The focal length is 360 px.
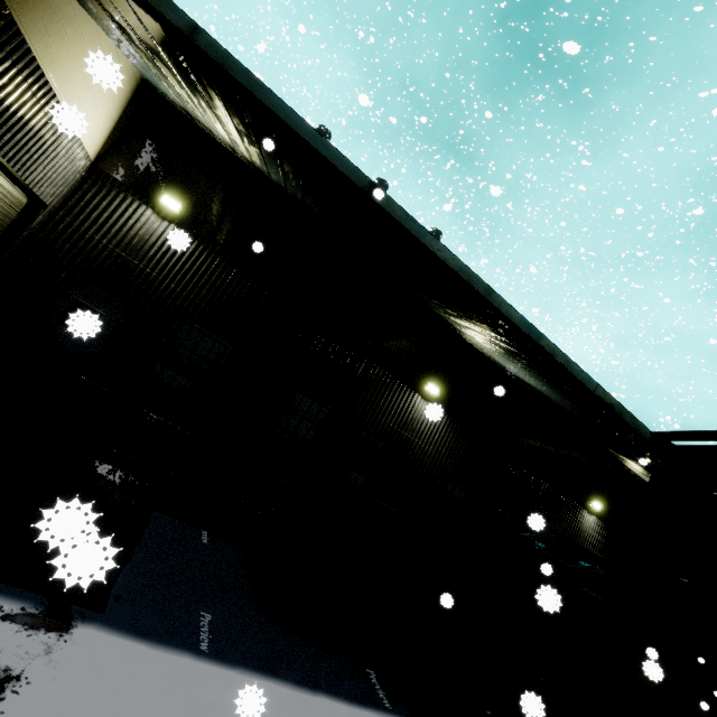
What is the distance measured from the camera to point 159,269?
29.8ft

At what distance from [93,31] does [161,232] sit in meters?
3.80

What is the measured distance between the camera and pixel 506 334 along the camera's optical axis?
631 centimetres

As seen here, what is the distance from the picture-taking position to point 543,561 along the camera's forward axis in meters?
7.11

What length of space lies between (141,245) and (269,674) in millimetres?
9169

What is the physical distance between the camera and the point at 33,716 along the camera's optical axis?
238cm

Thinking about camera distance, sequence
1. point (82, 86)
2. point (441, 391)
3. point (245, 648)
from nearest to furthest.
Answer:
1. point (245, 648)
2. point (82, 86)
3. point (441, 391)

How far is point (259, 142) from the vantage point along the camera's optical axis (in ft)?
19.5

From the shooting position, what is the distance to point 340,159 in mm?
4441

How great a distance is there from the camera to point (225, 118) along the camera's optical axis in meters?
6.02

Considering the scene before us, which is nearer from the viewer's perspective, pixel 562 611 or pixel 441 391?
pixel 562 611

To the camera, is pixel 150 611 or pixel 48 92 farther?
pixel 48 92

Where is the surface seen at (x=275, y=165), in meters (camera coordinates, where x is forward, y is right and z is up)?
(6.90, -1.61, 3.72)

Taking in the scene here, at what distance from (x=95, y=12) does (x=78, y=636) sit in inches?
325

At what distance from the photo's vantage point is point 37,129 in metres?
6.57

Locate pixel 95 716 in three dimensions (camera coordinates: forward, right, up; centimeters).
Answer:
(258, -189, -258)

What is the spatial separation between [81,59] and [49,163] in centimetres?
209

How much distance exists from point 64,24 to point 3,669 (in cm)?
855

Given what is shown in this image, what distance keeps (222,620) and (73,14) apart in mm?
9389

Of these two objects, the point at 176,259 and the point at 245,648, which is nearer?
the point at 245,648

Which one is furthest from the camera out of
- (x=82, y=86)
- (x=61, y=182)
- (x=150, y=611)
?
(x=61, y=182)

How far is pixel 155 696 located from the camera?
2973 mm

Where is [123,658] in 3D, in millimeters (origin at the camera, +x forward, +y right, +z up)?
(3148, -2061, -2632)
